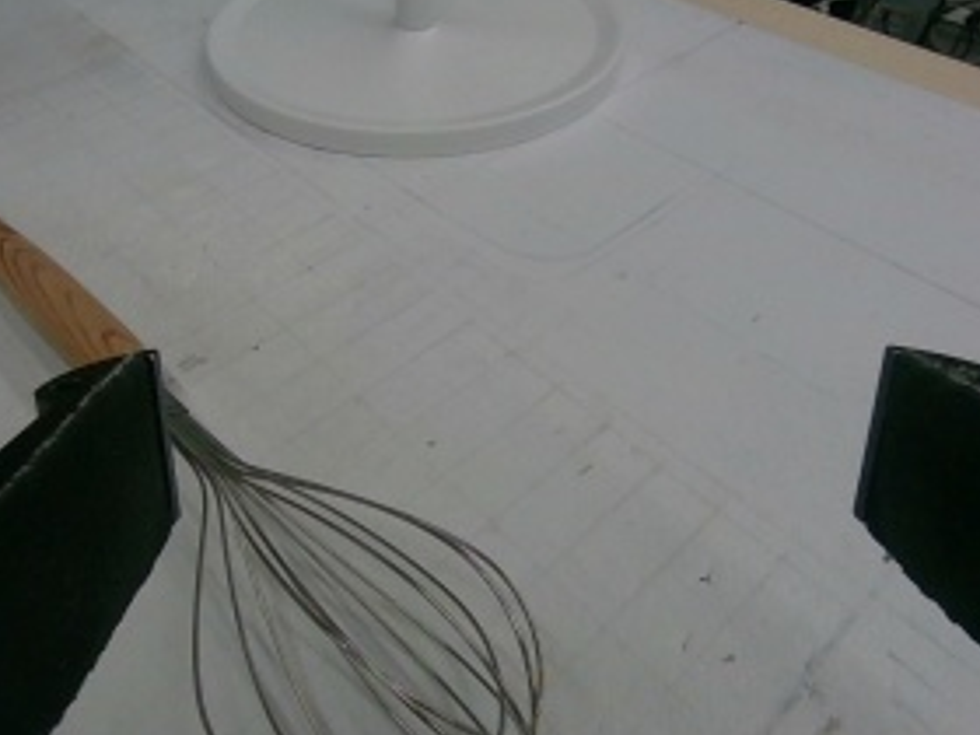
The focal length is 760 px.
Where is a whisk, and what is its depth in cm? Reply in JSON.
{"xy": [376, 621], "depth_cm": 18.2}
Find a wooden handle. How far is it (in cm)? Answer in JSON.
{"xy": [82, 327], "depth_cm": 22.2}
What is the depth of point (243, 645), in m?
0.178
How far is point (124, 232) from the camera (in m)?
0.287
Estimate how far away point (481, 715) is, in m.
0.167
